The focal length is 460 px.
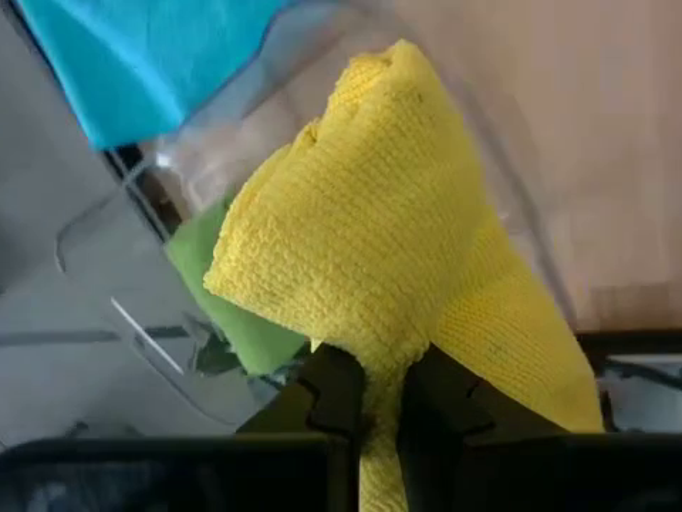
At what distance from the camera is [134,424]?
2.784 meters

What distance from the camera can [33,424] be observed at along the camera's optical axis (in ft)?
11.359

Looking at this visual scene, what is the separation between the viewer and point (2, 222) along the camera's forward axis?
2109mm

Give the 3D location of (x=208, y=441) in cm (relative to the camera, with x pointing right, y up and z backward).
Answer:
(-1.0, -1.4, -3.5)

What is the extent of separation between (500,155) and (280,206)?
198mm

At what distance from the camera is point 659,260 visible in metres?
0.254

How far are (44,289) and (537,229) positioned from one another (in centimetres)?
260.0

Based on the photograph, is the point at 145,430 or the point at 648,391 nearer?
the point at 648,391

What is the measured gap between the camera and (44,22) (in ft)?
0.891

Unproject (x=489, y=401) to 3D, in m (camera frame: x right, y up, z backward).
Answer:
(0.021, -0.021, -0.067)

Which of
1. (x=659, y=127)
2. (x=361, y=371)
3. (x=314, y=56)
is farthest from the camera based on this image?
(x=314, y=56)

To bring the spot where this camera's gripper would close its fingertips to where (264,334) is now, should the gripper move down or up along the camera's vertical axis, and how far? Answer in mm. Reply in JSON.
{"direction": "down", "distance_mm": 32}

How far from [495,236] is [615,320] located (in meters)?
0.215

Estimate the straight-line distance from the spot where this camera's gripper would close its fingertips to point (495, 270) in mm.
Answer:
35

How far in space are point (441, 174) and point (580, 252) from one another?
208 millimetres

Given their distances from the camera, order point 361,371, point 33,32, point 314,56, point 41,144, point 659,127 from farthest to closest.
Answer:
point 41,144 → point 33,32 → point 314,56 → point 659,127 → point 361,371

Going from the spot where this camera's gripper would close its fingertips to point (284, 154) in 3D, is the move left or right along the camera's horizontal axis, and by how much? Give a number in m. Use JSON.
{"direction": "left", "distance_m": 0.020}

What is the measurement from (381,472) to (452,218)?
5.2 centimetres

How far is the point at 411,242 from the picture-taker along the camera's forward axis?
0.295 feet

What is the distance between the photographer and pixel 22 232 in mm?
2095

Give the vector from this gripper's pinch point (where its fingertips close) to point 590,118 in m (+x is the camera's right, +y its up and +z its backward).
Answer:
(0.115, 0.087, -0.118)

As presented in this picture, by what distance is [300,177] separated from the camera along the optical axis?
89mm

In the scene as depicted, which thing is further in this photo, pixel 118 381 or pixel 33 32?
pixel 118 381

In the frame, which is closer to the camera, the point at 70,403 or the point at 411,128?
the point at 411,128

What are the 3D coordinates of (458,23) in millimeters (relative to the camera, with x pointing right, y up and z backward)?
(57, 113, -224)

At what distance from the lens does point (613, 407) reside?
29.6 centimetres

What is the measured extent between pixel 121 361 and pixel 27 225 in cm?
82.5
